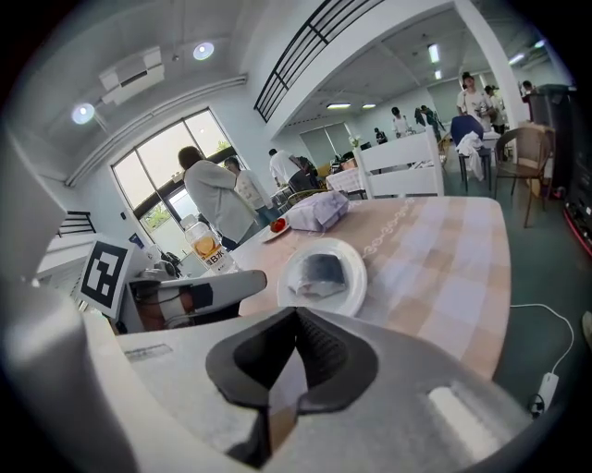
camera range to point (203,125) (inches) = 115
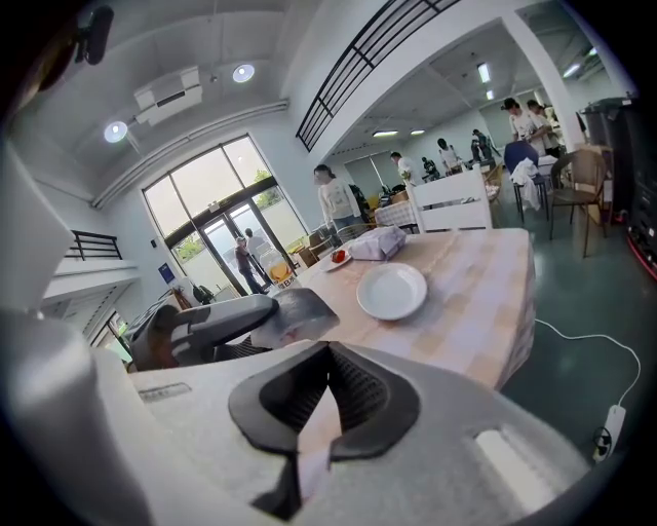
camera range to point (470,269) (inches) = 8
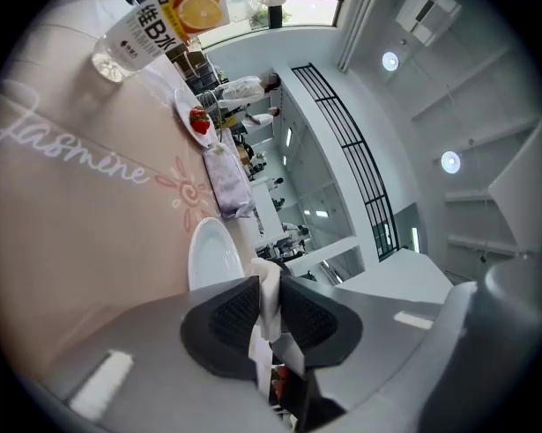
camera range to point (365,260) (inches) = 107
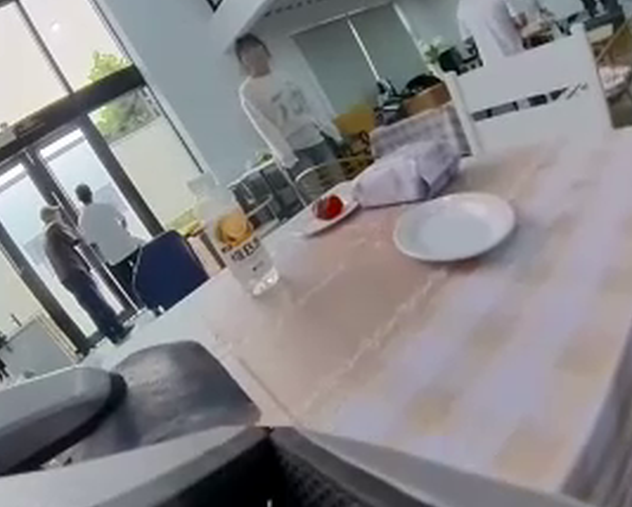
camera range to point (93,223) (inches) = 128
